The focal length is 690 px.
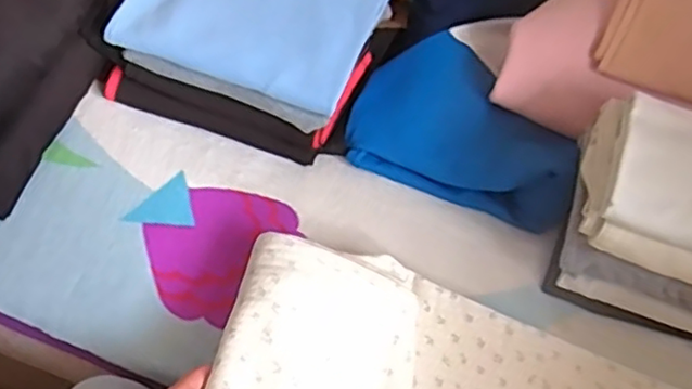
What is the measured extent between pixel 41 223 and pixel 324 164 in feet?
1.024

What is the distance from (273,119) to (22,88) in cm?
25.9

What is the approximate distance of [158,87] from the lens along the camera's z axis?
77.8 centimetres

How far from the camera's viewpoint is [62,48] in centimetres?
73.5

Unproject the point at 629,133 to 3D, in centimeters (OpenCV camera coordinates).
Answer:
(24.5, -5.1, 65.1)

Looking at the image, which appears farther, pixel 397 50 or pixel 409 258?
pixel 397 50

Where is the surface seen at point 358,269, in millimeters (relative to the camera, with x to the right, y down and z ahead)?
(10, 70, 640)

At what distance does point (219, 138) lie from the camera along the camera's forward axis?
2.621 ft

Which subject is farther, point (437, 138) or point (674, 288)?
point (437, 138)

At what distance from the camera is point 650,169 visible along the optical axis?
0.630 meters

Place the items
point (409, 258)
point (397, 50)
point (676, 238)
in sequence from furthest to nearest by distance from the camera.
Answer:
point (397, 50)
point (409, 258)
point (676, 238)

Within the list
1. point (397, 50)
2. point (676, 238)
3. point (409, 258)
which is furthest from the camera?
point (397, 50)

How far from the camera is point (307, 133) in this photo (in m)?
0.733

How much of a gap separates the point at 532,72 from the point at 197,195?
0.373 meters

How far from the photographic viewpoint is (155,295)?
66.3cm

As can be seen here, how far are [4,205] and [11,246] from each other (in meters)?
0.043

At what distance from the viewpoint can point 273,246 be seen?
2.114 ft

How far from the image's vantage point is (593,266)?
68.4cm

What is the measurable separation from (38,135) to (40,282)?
0.164 metres

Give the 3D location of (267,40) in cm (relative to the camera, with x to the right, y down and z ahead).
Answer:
(-8.1, -15.2, 70.4)

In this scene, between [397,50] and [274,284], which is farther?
[397,50]

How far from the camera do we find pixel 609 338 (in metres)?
0.692

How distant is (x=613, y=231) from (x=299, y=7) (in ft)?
1.184
